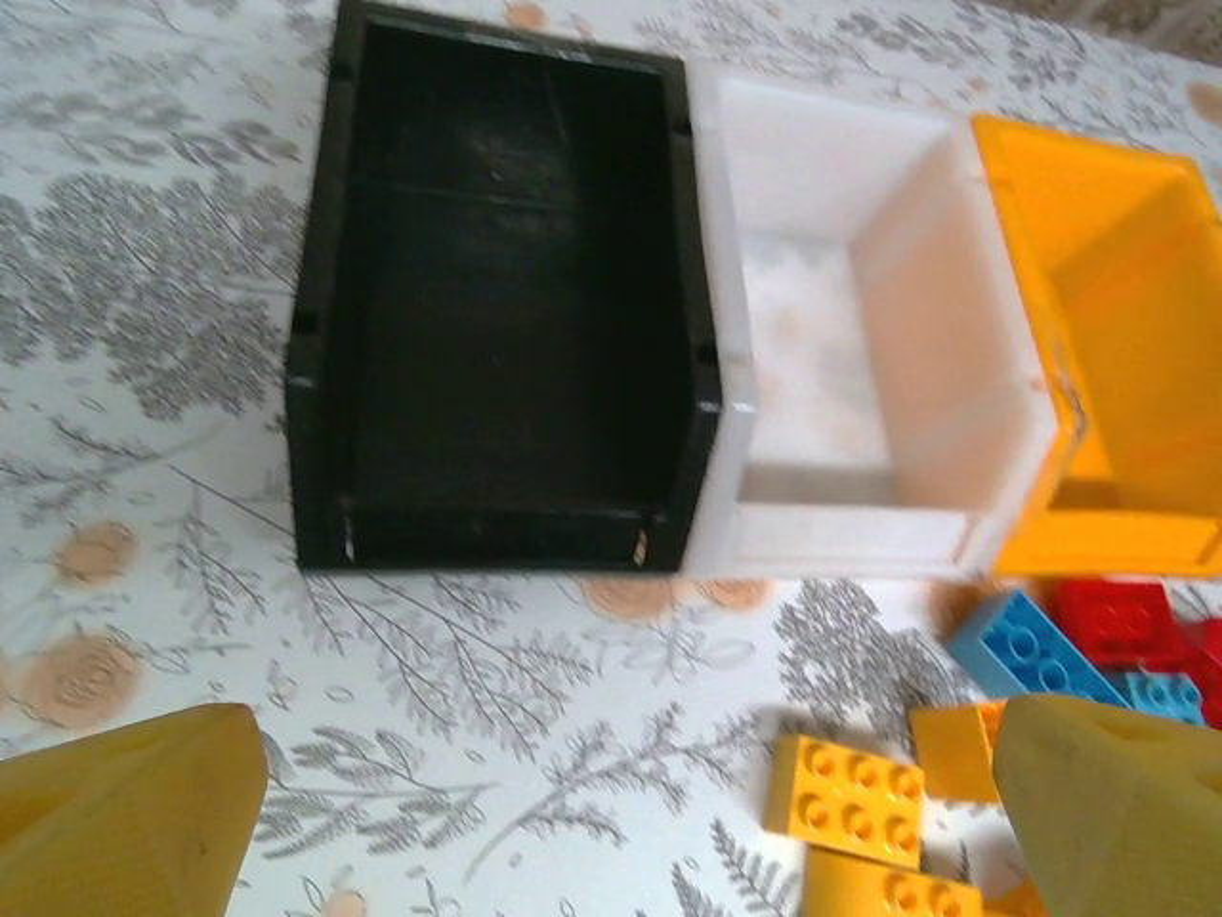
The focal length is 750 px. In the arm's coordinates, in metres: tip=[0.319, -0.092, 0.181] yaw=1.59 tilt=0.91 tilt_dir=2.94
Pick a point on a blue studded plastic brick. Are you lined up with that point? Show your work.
Blue studded plastic brick: pixel (1016, 654)
Where the gripper would land if lowered vertically: (494, 771)
Error right in the picture ~ 0.190 m
Error up in the picture ~ 0.038 m
Picture right, in the arm's axes = (cos(yaw), sin(yaw)) = (cos(1.59), sin(1.59)) = (-0.019, 1.000)
Picture up, in the arm's axes = (-sin(yaw), cos(yaw)) = (-1.000, -0.019)
Move = error right * picture right + error up * picture up = 0.190 * (-0.019, 1.000) + 0.038 * (-1.000, -0.019) = (-0.042, 0.189) m
Target = tip + move = (0.319, -0.092) + (-0.042, 0.189) = (0.277, 0.097) m
Length of the move = sqrt((-0.042)**2 + 0.189**2) = 0.194 m
Lined up (within 0.02 m)? 0.194 >= 0.02, so no
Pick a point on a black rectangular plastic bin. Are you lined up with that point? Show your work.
Black rectangular plastic bin: pixel (503, 386)
Where the gripper would land if lowered vertically: (494, 771)
Error right in the picture ~ -0.005 m
Error up in the picture ~ 0.136 m
Picture right, in the arm's axes = (cos(yaw), sin(yaw)) = (cos(1.59), sin(1.59)) = (-0.019, 1.000)
Picture up, in the arm's axes = (-sin(yaw), cos(yaw)) = (-1.000, -0.019)
Move = error right * picture right + error up * picture up = -0.005 * (-0.019, 1.000) + 0.136 * (-1.000, -0.019) = (-0.136, -0.008) m
Target = tip + move = (0.319, -0.092) + (-0.136, -0.008) = (0.183, -0.100) m
Length of the move = sqrt((-0.136)**2 + (-0.008)**2) = 0.136 m
Lined up (within 0.02 m)? 0.136 >= 0.02, so no
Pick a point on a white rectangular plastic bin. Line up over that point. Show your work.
White rectangular plastic bin: pixel (888, 425)
Where the gripper would land if lowered vertically: (494, 771)
Error right in the picture ~ 0.162 m
Error up in the picture ~ 0.139 m
Picture right, in the arm's axes = (cos(yaw), sin(yaw)) = (cos(1.59), sin(1.59)) = (-0.019, 1.000)
Picture up, in the arm's axes = (-sin(yaw), cos(yaw)) = (-1.000, -0.019)
Move = error right * picture right + error up * picture up = 0.162 * (-0.019, 1.000) + 0.139 * (-1.000, -0.019) = (-0.142, 0.159) m
Target = tip + move = (0.319, -0.092) + (-0.142, 0.159) = (0.177, 0.067) m
Length of the move = sqrt((-0.142)**2 + 0.159**2) = 0.213 m
Lined up before the move (within 0.02 m)? 0.213 >= 0.02, so no
